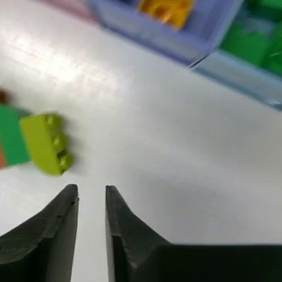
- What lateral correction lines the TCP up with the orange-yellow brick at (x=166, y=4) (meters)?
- 0.048 m to the right
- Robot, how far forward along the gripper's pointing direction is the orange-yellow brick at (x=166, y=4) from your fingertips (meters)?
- ~0.127 m
